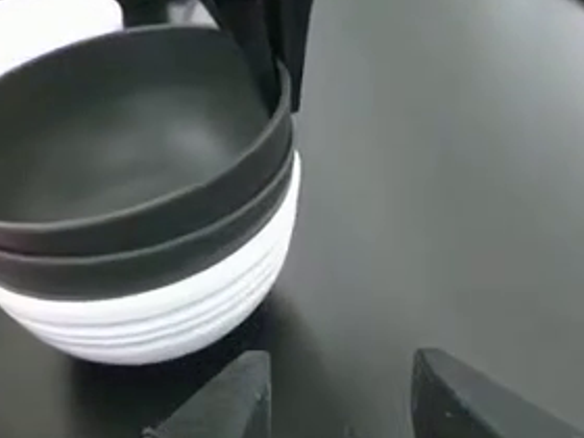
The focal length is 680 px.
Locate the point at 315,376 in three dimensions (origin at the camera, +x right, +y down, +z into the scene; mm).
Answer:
(10, 68, 287)

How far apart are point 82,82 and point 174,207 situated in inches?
5.55

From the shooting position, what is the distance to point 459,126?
16.76 inches

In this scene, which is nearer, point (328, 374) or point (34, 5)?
point (328, 374)

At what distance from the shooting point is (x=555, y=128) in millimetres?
412

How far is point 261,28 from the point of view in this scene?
28.2 cm

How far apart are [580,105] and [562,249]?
138mm

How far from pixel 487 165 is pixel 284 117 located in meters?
0.174

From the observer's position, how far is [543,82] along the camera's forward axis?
0.456m

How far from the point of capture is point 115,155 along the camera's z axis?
338mm

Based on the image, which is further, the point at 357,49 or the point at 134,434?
the point at 357,49

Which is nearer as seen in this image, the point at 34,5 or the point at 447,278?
the point at 447,278

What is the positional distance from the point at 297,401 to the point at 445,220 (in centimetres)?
13.5

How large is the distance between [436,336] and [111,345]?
14.0cm

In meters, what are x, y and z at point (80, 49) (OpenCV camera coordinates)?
(-0.102, -0.081, 0.326)

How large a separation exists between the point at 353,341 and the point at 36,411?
0.144 m

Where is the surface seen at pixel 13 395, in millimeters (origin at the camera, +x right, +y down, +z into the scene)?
(-126, 80, 297)

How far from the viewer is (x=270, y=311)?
320 millimetres

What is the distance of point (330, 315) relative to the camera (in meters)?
0.313

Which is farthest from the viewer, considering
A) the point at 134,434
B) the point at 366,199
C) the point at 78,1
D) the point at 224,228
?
the point at 78,1

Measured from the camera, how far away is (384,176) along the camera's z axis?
394 mm

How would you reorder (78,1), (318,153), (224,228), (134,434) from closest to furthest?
(224,228) → (134,434) → (318,153) → (78,1)

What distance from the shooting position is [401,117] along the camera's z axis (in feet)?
1.444
